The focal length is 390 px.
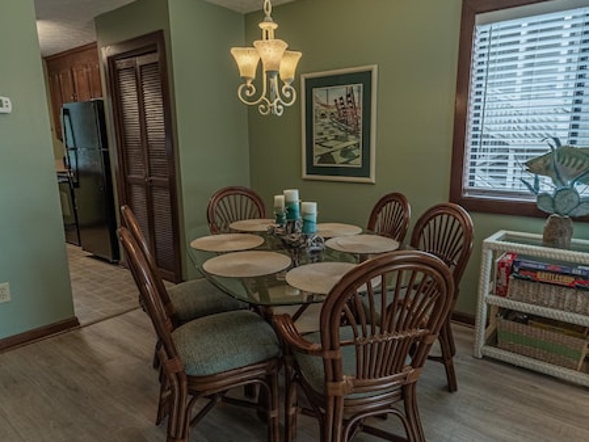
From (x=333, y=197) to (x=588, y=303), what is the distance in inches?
75.7

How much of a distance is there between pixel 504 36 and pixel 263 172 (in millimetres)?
2220

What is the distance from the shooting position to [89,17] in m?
3.78

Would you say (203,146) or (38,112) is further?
(203,146)

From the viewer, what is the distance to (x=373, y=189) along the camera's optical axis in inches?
117

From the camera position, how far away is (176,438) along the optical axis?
1.48 metres

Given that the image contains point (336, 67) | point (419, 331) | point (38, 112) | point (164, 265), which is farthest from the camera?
point (164, 265)

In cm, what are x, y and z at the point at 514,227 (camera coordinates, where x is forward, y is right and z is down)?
(235, 140, 4)

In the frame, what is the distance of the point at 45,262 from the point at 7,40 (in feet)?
4.38

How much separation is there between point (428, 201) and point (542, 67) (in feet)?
3.45

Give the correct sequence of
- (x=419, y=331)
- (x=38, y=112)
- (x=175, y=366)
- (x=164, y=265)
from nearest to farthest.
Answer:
(x=419, y=331)
(x=175, y=366)
(x=38, y=112)
(x=164, y=265)

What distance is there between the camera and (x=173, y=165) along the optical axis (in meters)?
3.35

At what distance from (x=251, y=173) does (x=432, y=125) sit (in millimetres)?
1823

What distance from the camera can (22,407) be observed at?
2017 millimetres

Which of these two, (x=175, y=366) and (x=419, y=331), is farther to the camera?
(x=175, y=366)

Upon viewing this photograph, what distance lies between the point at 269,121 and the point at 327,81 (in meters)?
0.70

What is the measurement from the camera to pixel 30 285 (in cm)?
265

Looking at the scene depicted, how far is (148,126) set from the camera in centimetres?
358

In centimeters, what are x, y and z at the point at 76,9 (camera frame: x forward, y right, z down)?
(355, -182, -179)

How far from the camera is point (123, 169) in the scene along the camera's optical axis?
397 centimetres

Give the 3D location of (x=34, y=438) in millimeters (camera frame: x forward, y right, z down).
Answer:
(1796, -1102, 937)

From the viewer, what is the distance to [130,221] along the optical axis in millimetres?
1875
